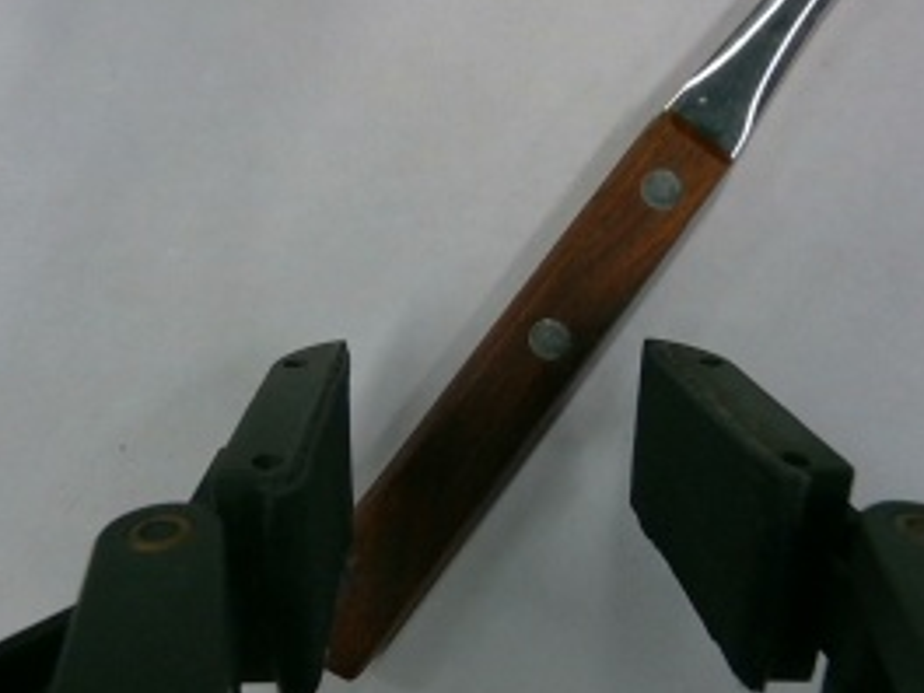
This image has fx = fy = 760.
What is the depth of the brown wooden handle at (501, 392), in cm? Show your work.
Actual size ≈ 1.5 cm
Edges: (464, 365), (544, 423)
Apparent size = sqrt((544 - 464)^2 + (423 - 365)^2) = 99 px
Depth = focal length * actual size / apparent size = 760 * 1.5 / 99 = 11.5 cm
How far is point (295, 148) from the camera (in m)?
0.12
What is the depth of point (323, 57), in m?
0.12
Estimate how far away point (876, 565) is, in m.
0.06
